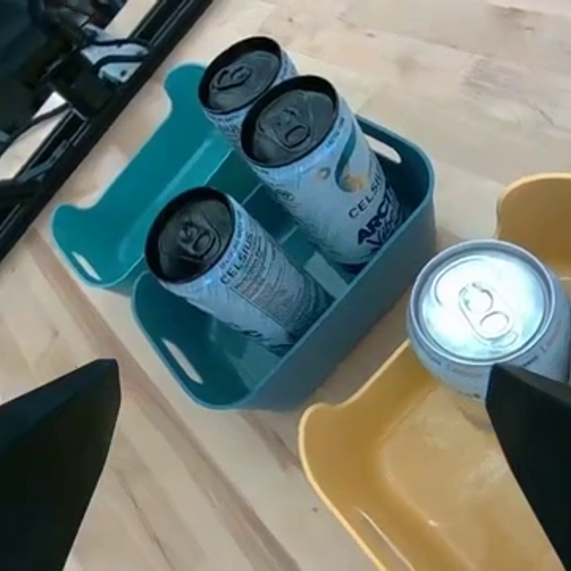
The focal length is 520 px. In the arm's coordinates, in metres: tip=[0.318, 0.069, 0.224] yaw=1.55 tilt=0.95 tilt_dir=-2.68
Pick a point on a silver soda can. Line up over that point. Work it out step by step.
Silver soda can: pixel (489, 302)
Where the gripper would land: (500, 474)
Error right in the image ~ 0.025 m, ignoring height (the point only appears left of the landing spot because of the viewpoint)
Error up in the image ~ 0.055 m
Image right, in the arm's axes = (cos(yaw), sin(yaw)) = (cos(1.55), sin(1.55)) = (0.021, 1.000)
Image up, in the arm's axes = (-sin(yaw), cos(yaw)) = (-1.000, 0.021)
Move = error right * image right + error up * image up = 0.025 * (0.021, 1.000) + 0.055 * (-1.000, 0.021) = (-0.054, 0.026) m
New position = tip + move = (0.318, 0.069) + (-0.054, 0.026) = (0.264, 0.095) m
Distance to move = sqrt((-0.054)**2 + 0.026**2) = 0.060 m
Already lined up (within 0.02 m)? 0.060 >= 0.02, so no
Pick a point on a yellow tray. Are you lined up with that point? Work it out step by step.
Yellow tray: pixel (408, 473)
Where the gripper would land: (500, 474)
Error right in the image ~ -0.051 m
Error up in the image ~ 0.002 m
Image right, in the arm's axes = (cos(yaw), sin(yaw)) = (cos(1.55), sin(1.55)) = (0.021, 1.000)
Image up, in the arm's axes = (-sin(yaw), cos(yaw)) = (-1.000, 0.021)
Move = error right * image right + error up * image up = -0.051 * (0.021, 1.000) + 0.002 * (-1.000, 0.021) = (-0.003, -0.051) m
New position = tip + move = (0.318, 0.069) + (-0.003, -0.051) = (0.315, 0.018) m
Distance to move = sqrt((-0.003)**2 + (-0.051)**2) = 0.051 m
Lined up (within 0.02 m)? 0.051 >= 0.02, so no
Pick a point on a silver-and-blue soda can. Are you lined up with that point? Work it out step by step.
Silver-and-blue soda can: pixel (306, 149)
Where the gripper would land: (500, 474)
Error right in the image ~ -0.035 m
Error up in the image ~ 0.133 m
Image right, in the arm's axes = (cos(yaw), sin(yaw)) = (cos(1.55), sin(1.55)) = (0.021, 1.000)
Image up, in the arm's axes = (-sin(yaw), cos(yaw)) = (-1.000, 0.021)
Move = error right * image right + error up * image up = -0.035 * (0.021, 1.000) + 0.133 * (-1.000, 0.021) = (-0.134, -0.032) m
New position = tip + move = (0.318, 0.069) + (-0.134, -0.032) = (0.184, 0.037) m
Distance to move = sqrt((-0.134)**2 + (-0.032)**2) = 0.138 m
Lined up (within 0.02 m)? 0.138 >= 0.02, so no
